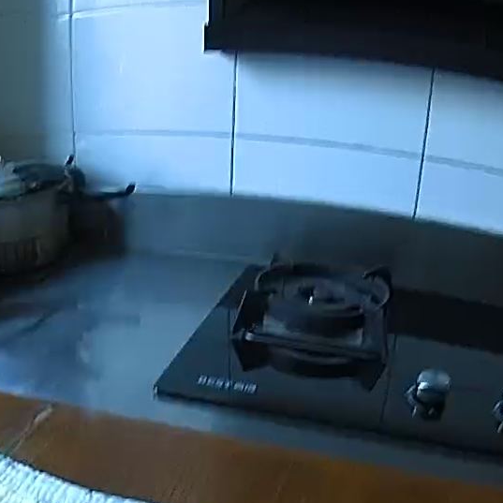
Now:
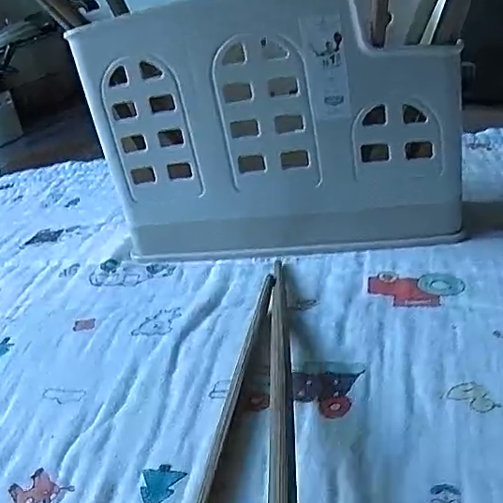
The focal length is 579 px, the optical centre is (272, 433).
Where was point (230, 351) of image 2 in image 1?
out of view
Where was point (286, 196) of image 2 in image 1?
out of view
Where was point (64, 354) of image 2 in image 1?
out of view
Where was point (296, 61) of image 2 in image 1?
out of view
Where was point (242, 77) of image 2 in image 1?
out of view
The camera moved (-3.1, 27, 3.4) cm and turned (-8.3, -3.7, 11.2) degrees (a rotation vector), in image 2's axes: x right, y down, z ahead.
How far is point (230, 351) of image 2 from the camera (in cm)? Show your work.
Same point in image 1: out of view, so can't triangulate
Depth by eye ≈ 23.9 cm
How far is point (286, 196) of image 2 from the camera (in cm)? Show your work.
Same point in image 1: out of view, so can't triangulate
Depth by eye ≈ 27.7 cm
